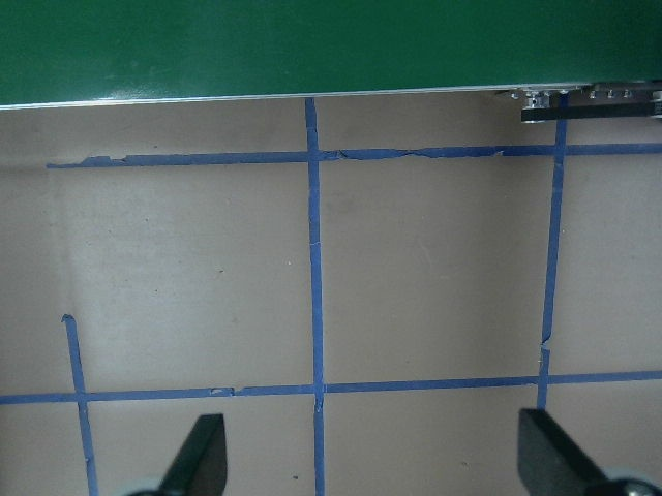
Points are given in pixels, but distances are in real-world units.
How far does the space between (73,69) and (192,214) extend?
0.156 meters

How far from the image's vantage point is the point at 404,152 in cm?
46.1

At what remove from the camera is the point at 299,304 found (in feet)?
1.604

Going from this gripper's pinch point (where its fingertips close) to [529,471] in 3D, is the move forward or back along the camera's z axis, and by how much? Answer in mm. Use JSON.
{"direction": "back", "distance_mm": 23}

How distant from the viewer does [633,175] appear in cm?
47.4

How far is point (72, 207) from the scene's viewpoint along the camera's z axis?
0.460 metres

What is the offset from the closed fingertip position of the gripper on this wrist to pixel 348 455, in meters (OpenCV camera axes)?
(0.004, 0.169, 0.365)

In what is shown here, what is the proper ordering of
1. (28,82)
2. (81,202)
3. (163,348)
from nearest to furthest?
(28,82), (81,202), (163,348)

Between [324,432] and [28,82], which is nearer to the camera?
[28,82]

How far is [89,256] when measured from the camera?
0.471 meters

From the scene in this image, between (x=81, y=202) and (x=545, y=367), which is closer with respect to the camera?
(x=81, y=202)

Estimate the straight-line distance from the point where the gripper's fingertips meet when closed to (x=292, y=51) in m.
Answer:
0.302

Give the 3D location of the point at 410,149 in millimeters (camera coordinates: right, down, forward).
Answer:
(74, -95, 461)

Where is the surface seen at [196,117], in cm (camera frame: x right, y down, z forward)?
(-12.8, -12.2, 44.8)

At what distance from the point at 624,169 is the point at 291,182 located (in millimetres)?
328

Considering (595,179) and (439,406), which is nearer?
(595,179)

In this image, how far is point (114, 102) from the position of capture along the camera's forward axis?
0.375 metres

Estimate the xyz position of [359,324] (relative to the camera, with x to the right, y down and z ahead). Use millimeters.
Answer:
(27, 79, 495)

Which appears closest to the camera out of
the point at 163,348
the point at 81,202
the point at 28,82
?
the point at 28,82

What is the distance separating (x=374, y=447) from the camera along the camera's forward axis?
0.524 metres

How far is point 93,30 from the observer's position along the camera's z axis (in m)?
0.365

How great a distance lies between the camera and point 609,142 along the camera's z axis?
18.36 inches

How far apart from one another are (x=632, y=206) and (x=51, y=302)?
588mm

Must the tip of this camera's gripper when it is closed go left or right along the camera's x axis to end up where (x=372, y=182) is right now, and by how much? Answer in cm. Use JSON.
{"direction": "right", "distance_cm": 2.7}

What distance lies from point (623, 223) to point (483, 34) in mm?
250

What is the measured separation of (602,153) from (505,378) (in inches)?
9.81

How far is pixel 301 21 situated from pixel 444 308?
30.2 centimetres
